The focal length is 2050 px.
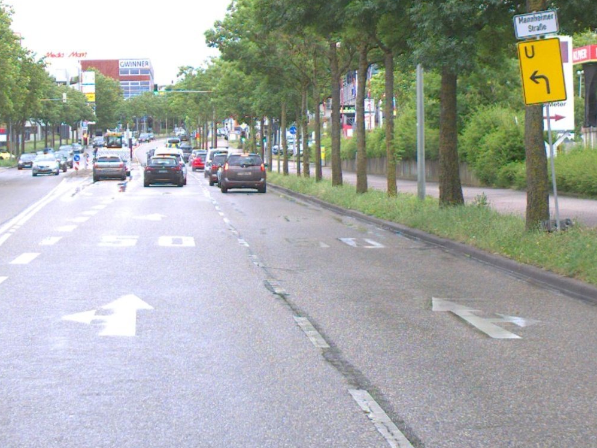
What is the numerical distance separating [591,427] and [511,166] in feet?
194

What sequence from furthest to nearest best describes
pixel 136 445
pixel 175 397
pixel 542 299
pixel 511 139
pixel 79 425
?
pixel 511 139
pixel 542 299
pixel 175 397
pixel 79 425
pixel 136 445

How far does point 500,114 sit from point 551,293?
50.7m

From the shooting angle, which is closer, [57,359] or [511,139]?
[57,359]

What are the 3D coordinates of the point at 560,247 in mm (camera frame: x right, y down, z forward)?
(3473, 299, 27403)

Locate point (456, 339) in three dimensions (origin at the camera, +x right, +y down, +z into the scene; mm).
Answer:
(1326, 963, 17348)

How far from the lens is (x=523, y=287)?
24.5m

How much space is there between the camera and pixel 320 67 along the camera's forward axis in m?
76.0

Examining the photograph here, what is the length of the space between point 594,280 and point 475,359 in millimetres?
8318

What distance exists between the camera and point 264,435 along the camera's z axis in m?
11.4

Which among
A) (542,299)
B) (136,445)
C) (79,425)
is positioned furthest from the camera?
(542,299)

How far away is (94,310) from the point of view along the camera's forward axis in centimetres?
1987

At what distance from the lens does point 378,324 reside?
18.9 m

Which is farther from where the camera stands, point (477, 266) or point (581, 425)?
point (477, 266)

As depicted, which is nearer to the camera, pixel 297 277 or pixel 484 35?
pixel 297 277

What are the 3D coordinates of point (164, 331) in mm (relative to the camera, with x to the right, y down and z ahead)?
(-1159, 930, 17807)

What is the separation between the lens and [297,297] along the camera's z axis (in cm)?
2217

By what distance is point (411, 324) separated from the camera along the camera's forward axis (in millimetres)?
18772

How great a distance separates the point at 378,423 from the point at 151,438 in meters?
1.48

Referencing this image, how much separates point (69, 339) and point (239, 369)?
2.62 meters

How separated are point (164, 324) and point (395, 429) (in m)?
7.15

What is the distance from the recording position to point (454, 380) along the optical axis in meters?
14.2

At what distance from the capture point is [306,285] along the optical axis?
24.2 m
